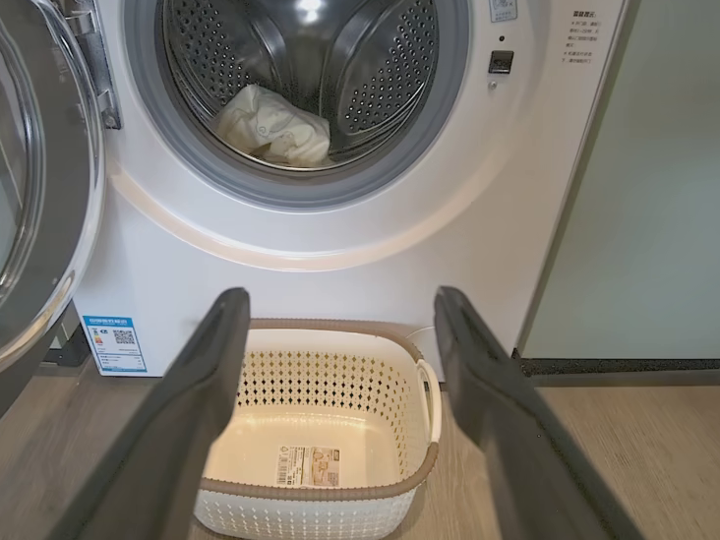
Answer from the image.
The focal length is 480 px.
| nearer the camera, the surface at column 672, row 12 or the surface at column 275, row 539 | the surface at column 672, row 12 |
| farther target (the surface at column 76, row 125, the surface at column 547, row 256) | the surface at column 547, row 256 |
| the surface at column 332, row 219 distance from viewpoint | 567 mm |
